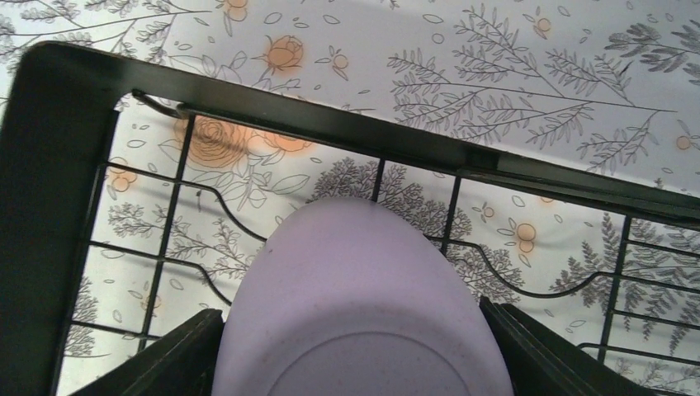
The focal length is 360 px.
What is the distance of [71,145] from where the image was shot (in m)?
0.13

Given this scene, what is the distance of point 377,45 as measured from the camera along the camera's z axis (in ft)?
0.63

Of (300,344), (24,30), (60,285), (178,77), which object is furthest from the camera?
(24,30)

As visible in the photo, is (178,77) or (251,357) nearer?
(251,357)

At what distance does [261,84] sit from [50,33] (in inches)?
4.26

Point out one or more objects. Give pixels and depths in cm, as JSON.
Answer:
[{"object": "upside-down lavender tumbler", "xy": [363, 289], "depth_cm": 7.0}]

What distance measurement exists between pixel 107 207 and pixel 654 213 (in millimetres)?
266

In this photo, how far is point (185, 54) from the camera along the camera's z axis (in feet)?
0.60

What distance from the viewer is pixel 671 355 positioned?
203 mm

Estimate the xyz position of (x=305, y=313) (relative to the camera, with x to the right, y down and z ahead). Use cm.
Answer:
(-0.9, 2.1, 6.7)

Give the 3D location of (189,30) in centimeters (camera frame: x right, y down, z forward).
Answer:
(-8.5, -8.9, 18.4)

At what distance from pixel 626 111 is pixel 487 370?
0.20 metres

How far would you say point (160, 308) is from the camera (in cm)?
18.2

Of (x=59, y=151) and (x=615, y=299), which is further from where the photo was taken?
(x=615, y=299)

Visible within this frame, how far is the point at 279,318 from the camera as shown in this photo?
6.8cm

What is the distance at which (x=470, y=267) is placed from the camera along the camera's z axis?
0.20 metres

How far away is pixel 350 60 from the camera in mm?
190

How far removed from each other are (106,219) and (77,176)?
0.152 ft
